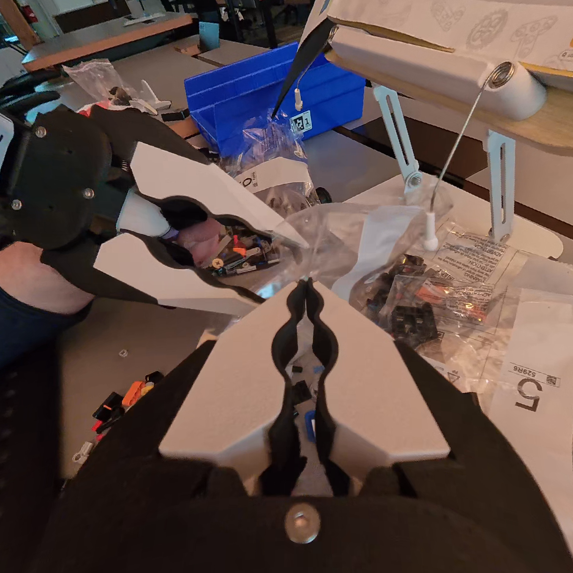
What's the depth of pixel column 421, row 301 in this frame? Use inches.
9.7 inches

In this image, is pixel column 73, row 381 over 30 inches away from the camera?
no

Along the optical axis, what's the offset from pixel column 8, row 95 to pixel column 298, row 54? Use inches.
-38.8 inches

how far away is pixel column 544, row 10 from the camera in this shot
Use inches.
5.9 inches

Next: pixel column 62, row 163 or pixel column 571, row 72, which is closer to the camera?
pixel column 571, row 72

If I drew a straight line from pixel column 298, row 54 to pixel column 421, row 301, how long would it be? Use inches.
14.3 inches

